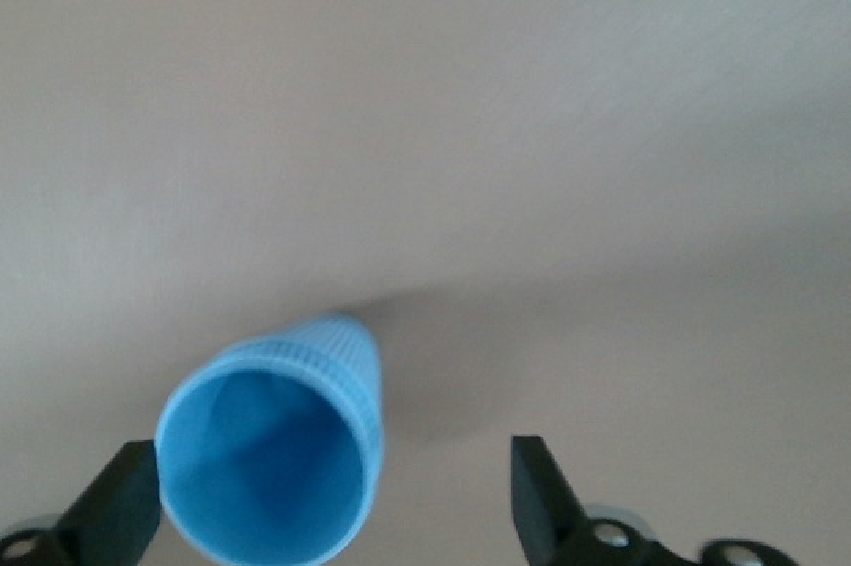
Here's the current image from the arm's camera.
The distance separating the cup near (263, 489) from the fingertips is 10 centimeters.
